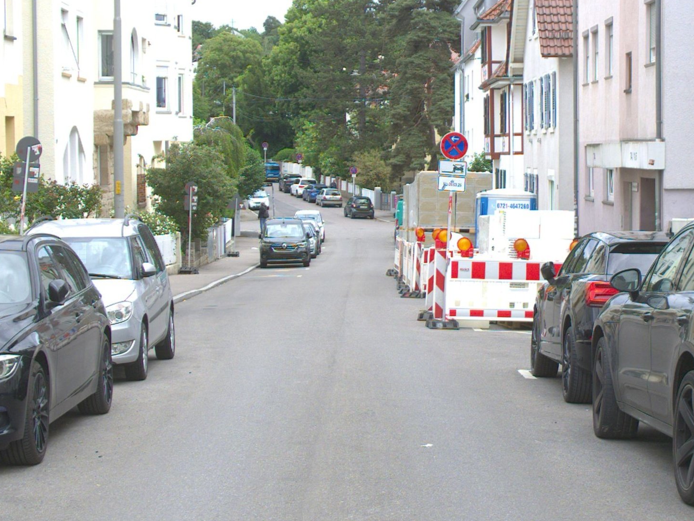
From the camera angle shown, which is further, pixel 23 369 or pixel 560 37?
pixel 560 37

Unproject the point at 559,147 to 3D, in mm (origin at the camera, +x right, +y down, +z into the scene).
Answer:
(6482, -3417, 49950)

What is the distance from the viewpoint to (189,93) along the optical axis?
61713 mm

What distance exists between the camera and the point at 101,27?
153 ft

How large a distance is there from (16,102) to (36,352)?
26297mm

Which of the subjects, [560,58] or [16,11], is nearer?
[16,11]

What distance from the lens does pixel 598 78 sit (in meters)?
41.3

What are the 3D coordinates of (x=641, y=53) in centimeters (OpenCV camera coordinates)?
(622, -433, 3443)

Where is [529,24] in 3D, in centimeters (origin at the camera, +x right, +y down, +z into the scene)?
(613, -789, 5486)

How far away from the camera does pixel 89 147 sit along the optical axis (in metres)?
45.2

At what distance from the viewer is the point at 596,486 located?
31.6ft

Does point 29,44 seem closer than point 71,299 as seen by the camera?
No

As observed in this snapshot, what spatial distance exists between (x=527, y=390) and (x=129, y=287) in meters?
3.99

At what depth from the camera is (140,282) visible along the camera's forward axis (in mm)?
16238

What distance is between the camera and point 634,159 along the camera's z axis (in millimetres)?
33319

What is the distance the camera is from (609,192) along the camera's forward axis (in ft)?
128

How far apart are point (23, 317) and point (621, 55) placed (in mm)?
28384

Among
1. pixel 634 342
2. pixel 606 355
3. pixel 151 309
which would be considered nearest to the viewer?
pixel 634 342

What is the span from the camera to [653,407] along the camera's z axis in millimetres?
10397

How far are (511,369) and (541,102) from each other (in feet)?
125

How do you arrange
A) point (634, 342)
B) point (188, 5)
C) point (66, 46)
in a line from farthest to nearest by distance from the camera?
point (188, 5), point (66, 46), point (634, 342)

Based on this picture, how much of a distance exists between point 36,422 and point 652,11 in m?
25.3

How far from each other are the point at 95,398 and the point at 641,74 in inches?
959
